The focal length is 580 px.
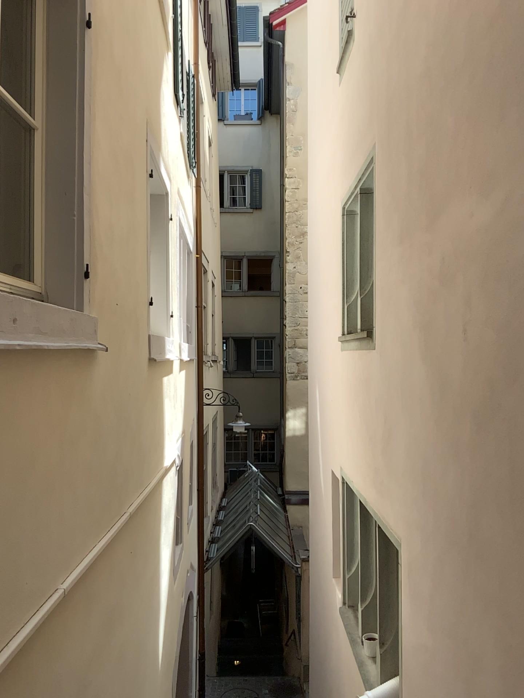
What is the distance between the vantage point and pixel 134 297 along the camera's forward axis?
3342mm

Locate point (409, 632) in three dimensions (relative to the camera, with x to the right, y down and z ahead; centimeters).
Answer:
(82, 161, 327)

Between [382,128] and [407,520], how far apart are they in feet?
8.09

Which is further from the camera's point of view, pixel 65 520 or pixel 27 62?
pixel 27 62

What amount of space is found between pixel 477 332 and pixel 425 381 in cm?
72

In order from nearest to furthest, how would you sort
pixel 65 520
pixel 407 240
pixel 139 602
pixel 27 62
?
1. pixel 65 520
2. pixel 27 62
3. pixel 407 240
4. pixel 139 602

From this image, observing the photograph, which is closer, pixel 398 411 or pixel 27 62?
pixel 27 62

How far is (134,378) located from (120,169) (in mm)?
1176

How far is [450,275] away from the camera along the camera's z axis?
8.43 feet

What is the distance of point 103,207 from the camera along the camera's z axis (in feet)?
9.39

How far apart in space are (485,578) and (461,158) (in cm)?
166

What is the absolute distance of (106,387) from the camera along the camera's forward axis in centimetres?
287

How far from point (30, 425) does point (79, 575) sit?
810mm

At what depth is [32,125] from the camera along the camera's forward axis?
2.51 m

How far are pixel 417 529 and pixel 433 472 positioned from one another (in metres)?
0.45

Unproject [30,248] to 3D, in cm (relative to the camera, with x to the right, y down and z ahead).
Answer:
(-102, -43, 255)

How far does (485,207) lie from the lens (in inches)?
85.0

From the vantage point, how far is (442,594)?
2.64 meters

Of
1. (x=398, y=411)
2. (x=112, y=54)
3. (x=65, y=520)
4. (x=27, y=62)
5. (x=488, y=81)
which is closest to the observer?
(x=488, y=81)

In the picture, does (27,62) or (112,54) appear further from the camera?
(112,54)

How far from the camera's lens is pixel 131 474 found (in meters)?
3.39

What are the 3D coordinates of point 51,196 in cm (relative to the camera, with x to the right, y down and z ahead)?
(-92, -65, 252)

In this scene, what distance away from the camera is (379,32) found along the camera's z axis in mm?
3834
